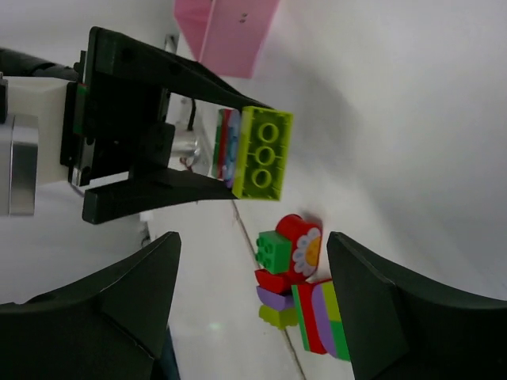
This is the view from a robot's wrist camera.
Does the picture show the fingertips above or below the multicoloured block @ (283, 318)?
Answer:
In the picture, the fingertips are above the multicoloured block @ (283, 318).
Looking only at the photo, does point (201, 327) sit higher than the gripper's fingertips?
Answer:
No.
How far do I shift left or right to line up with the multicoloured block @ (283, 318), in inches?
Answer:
From here, 1.2 in right.
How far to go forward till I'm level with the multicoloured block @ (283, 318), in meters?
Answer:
0.039 m from the fingertips.
